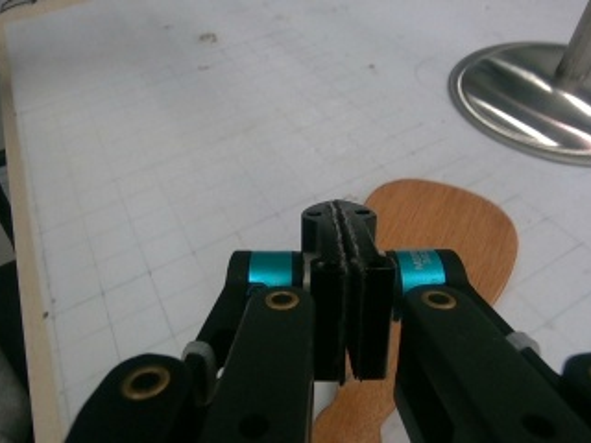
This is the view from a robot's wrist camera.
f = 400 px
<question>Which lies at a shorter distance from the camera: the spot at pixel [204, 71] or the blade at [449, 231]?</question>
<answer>Pretty sure it's the blade at [449, 231].</answer>
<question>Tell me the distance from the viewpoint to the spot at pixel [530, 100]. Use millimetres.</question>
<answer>It's roughly 266 mm from the lens.</answer>
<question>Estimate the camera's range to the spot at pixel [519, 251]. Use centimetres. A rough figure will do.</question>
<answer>20 cm, roughly.</answer>
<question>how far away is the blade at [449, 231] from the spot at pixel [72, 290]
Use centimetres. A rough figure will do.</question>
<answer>approx 19 cm</answer>
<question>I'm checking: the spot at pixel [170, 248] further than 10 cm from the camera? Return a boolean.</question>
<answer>true</answer>
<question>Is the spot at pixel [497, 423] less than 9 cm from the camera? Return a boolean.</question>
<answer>true</answer>
